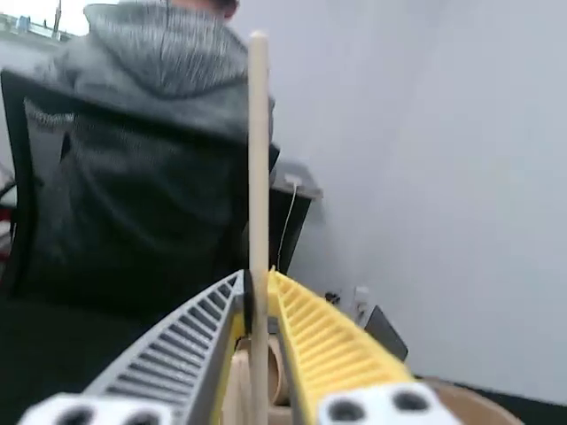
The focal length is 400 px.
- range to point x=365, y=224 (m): 1.55
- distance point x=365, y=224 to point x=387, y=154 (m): 0.28
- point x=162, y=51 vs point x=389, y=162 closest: point x=162, y=51
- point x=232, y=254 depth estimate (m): 0.85
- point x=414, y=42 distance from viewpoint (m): 1.43
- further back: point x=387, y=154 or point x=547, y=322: point x=387, y=154
